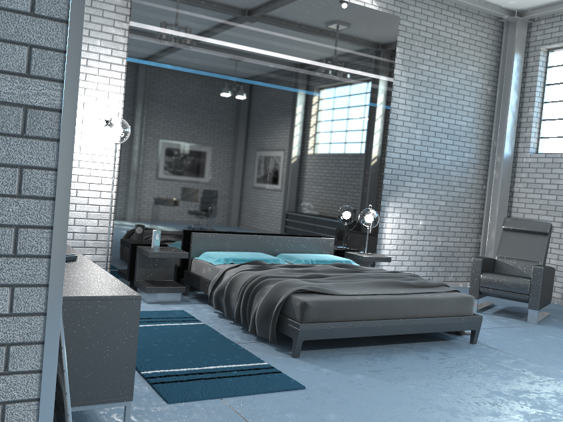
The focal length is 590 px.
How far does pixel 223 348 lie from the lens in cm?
432

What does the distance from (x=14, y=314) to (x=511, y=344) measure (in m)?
4.90

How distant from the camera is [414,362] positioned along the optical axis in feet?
14.7

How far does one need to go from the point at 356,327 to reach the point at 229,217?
8.03ft

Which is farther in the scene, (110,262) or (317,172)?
(317,172)

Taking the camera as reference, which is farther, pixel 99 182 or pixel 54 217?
pixel 99 182

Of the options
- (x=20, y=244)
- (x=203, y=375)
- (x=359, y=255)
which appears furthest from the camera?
(x=359, y=255)

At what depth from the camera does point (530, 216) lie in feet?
27.5

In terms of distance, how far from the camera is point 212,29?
20.4 feet

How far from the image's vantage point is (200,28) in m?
6.16

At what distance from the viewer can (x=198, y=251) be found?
6200 millimetres

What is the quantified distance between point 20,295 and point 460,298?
4.36 m

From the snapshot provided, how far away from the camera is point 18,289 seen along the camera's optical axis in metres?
1.41

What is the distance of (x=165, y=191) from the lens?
611 centimetres

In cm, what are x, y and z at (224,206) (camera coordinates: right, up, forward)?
(-63, 5, 647)

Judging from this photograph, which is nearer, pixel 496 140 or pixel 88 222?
pixel 88 222

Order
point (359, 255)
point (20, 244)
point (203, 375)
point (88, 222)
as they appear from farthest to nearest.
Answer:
point (359, 255) → point (88, 222) → point (203, 375) → point (20, 244)

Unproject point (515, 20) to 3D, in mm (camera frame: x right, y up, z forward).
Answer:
(3313, 2707, 8456)

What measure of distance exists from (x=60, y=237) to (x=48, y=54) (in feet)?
1.46

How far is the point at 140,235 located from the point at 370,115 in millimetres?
3229

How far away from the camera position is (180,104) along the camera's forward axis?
6118 millimetres

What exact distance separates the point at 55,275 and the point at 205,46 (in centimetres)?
512

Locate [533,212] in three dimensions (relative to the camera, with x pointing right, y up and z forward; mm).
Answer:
(3510, -23, 8338)
